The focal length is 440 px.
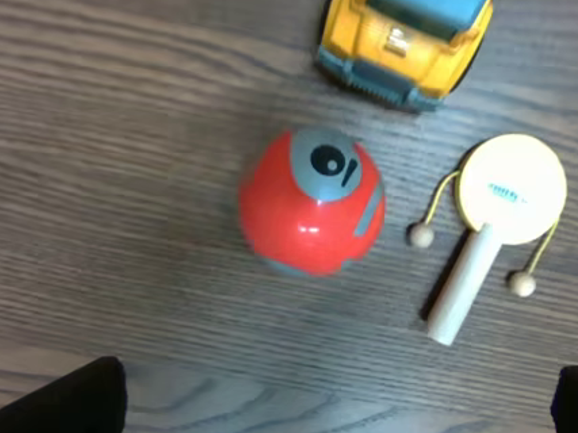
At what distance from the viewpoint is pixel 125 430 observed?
22.6 cm

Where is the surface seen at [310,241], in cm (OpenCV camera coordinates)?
(0.8, 0.9, 15.3)

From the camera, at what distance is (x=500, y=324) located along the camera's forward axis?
20.5 cm

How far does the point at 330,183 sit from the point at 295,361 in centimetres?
10.7

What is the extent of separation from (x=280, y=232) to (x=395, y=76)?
0.237 feet

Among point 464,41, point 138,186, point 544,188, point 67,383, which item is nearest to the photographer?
point 67,383

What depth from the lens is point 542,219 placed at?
188 millimetres

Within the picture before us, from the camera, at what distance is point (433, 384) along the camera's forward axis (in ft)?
0.693

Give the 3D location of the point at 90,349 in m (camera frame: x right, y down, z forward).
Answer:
(-0.095, 0.064, 0.223)

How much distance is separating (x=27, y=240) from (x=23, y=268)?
14mm

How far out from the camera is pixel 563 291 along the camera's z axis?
0.201m

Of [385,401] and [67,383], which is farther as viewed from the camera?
[385,401]

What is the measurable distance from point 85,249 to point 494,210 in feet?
0.624

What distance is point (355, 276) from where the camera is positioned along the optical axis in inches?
8.21

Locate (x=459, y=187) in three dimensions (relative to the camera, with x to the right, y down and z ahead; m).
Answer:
(0.077, -0.013, 0.192)

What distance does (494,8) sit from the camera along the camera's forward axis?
0.190 metres

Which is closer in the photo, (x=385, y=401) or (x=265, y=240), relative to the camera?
(x=265, y=240)

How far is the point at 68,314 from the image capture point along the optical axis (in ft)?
0.728

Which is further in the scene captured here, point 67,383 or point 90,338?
point 90,338

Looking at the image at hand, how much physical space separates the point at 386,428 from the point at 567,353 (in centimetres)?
9.9

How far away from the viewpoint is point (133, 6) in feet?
0.669

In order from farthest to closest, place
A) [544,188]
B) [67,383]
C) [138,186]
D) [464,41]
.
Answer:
[138,186] > [544,188] > [464,41] > [67,383]

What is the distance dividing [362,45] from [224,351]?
15.2 cm
